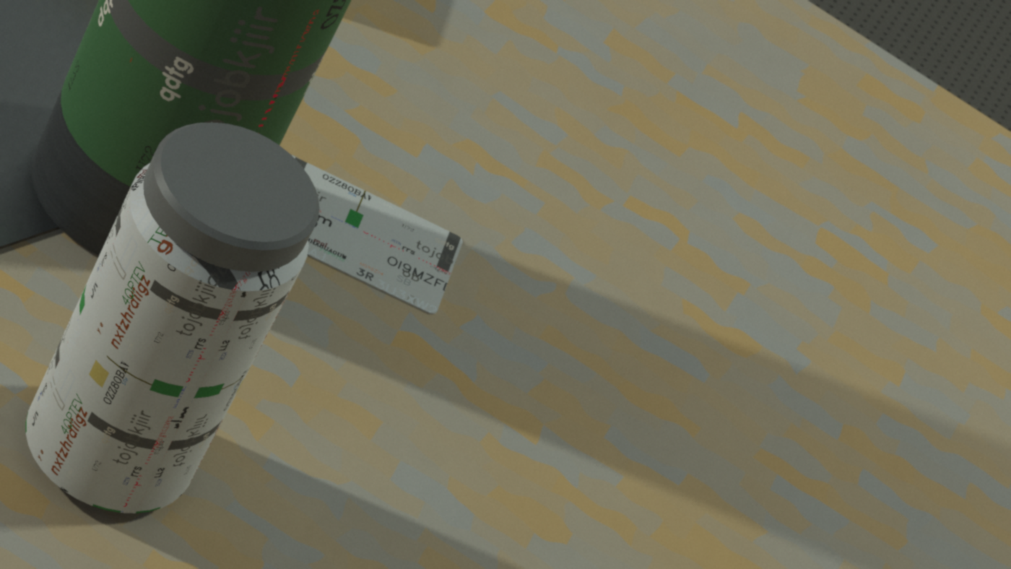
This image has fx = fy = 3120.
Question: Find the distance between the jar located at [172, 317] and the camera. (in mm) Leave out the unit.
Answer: 1080

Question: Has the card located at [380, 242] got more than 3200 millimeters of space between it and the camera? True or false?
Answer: False

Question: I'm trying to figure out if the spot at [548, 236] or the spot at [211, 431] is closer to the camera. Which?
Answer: spot at [211, 431]

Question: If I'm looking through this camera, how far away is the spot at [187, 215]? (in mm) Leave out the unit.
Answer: 1058

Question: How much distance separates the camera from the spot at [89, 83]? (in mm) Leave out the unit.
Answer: 1209

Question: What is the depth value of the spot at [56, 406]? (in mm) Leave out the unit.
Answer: 1131

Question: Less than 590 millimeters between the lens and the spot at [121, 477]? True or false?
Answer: False

